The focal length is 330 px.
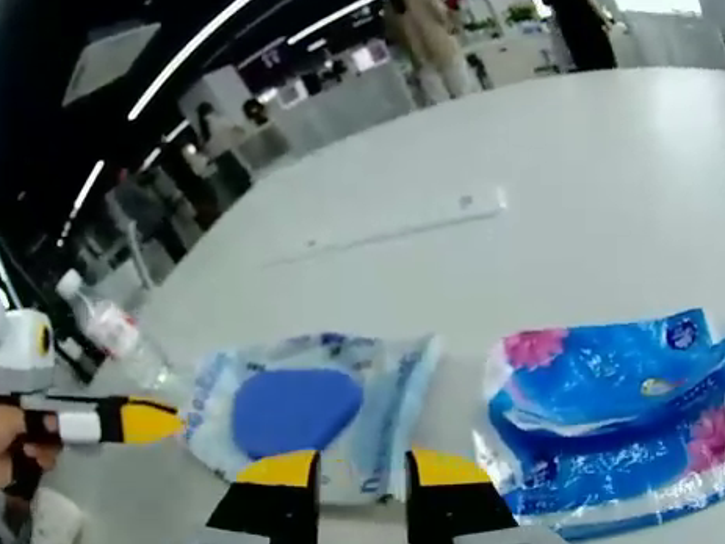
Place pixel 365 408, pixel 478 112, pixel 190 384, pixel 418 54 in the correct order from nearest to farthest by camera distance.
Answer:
pixel 365 408 < pixel 190 384 < pixel 478 112 < pixel 418 54

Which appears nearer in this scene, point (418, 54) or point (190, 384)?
point (190, 384)

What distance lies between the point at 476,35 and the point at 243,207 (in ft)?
10.662

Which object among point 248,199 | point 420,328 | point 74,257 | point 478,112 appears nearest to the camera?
point 420,328

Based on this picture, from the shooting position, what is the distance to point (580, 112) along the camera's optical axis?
397 mm

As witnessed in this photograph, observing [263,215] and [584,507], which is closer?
[584,507]

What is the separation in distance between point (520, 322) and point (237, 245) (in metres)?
0.526

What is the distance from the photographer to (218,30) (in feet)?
9.393

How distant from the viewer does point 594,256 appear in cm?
19.6

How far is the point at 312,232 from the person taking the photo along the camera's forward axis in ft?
1.483

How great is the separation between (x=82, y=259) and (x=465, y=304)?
15.659 feet

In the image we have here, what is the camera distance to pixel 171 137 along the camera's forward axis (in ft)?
11.418

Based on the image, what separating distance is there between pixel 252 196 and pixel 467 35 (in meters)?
3.057

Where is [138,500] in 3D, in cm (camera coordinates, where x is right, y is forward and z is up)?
(-20.8, 19.8, -20.6)

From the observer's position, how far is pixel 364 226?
0.390 metres

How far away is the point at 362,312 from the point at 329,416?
0.099 meters

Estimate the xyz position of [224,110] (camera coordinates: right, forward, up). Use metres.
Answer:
(-1.586, 3.329, 1.925)

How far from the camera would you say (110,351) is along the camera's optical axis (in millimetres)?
286

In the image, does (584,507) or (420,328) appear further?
(420,328)

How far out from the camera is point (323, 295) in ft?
1.039

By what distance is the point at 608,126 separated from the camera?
12.90 inches

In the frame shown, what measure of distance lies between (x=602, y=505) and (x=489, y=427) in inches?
2.64

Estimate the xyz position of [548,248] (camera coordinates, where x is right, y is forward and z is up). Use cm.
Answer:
(14.1, 22.4, 2.0)
